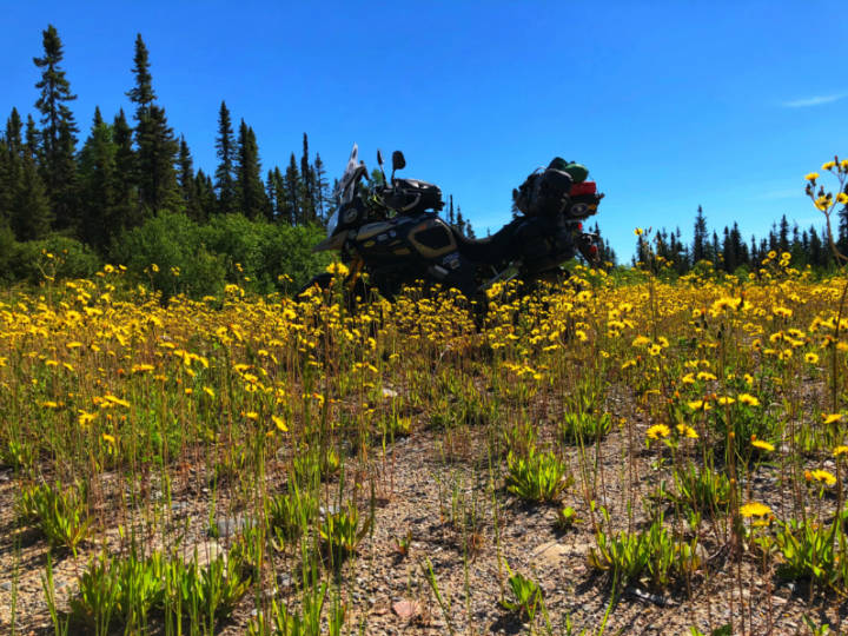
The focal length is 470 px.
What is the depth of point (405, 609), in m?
1.964
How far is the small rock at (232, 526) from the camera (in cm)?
251.0
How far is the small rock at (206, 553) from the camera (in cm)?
234.4
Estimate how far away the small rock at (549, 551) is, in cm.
229.3
